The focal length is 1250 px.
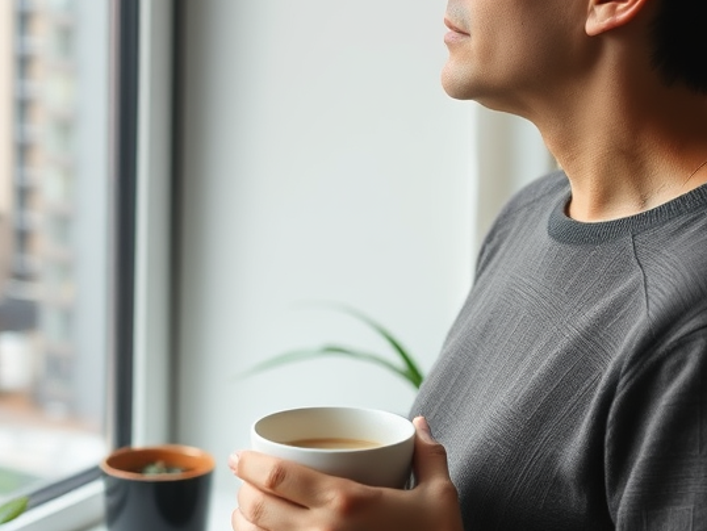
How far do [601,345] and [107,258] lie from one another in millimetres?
1070

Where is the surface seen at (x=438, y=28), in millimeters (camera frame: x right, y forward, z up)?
(113, 1681, 317)

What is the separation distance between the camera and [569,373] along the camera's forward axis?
0.97 m

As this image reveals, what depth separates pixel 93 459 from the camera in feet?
6.21

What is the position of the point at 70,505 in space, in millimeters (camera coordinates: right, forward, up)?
(-402, 1772, -341)

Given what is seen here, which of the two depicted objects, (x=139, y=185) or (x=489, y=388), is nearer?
(x=489, y=388)

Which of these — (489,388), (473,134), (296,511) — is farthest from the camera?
(473,134)

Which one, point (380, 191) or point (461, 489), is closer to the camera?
point (461, 489)

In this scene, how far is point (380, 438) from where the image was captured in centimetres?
99

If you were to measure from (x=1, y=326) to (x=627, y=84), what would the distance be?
1038 mm

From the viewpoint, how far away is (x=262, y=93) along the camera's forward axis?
5.99 ft

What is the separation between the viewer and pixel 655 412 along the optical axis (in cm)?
86

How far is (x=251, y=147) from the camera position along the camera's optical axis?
72.8 inches

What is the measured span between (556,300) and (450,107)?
68cm

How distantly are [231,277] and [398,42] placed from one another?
45 cm

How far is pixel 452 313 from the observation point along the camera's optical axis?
1734 millimetres

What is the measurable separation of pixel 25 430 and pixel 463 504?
95 centimetres

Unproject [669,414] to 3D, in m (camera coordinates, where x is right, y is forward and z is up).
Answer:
(0.20, 0.84, -0.10)

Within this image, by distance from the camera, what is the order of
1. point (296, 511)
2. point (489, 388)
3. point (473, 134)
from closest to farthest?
point (296, 511) → point (489, 388) → point (473, 134)

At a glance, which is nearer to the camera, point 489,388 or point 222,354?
point 489,388

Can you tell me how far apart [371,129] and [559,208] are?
24.8 inches

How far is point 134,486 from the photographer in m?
1.58

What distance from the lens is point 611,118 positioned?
3.41ft
